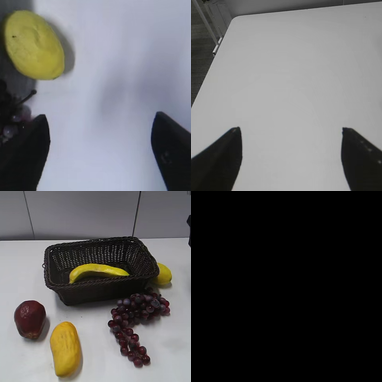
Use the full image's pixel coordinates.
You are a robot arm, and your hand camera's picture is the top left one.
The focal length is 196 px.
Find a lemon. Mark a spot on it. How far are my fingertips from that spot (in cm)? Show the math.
Where the fingertips would meet: pixel (101, 130), depth ~ 12.1 cm
Lemon: pixel (33, 45), depth ~ 19.5 cm
Ahead = object depth - fingertip depth = 19.5 - 12.1 = 7.4 cm
Right of the fingertips ~ -6.8 cm
Down from the fingertips ~ -6.9 cm
Straight-line distance = sqrt(ahead**2 + right**2 + down**2) = sqrt(7.4**2 + (-6.8)**2 + (-6.9)**2) = 12.2 cm
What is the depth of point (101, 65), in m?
0.262
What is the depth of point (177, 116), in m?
0.289
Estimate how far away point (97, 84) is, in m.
0.270
